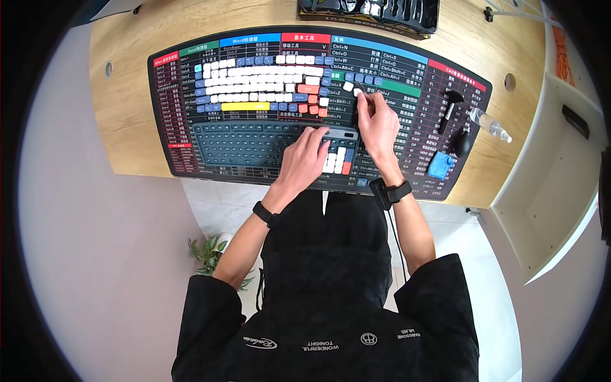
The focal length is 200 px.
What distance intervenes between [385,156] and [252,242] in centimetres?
30.9

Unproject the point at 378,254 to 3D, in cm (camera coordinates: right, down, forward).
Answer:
(16.2, 15.2, 48.5)

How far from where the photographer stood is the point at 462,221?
150.5cm

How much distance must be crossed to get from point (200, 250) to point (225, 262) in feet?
7.153

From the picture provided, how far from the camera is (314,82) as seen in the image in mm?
340

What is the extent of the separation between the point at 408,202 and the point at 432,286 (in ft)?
0.555

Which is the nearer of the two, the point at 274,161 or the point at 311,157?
the point at 311,157

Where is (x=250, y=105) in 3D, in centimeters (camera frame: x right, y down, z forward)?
(-14.4, -19.8, 37.3)

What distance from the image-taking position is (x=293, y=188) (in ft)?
1.263

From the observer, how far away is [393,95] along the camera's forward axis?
0.348 meters

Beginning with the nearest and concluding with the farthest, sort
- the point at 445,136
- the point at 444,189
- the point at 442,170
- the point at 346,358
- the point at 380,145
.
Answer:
the point at 346,358
the point at 380,145
the point at 445,136
the point at 442,170
the point at 444,189

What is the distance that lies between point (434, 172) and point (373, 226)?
229 millimetres

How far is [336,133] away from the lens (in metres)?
0.391

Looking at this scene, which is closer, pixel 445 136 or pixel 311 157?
pixel 311 157

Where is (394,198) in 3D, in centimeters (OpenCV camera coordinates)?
(14.8, 0.2, 35.2)

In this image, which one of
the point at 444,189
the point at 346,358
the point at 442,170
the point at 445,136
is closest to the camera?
the point at 346,358

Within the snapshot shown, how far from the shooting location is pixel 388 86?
0.335 metres

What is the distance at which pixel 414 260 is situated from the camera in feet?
1.142

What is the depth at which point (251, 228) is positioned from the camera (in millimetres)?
374

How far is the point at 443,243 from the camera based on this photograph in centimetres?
167.7

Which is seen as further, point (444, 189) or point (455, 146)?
point (444, 189)

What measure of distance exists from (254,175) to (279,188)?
0.522 ft

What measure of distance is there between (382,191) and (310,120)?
0.710 ft
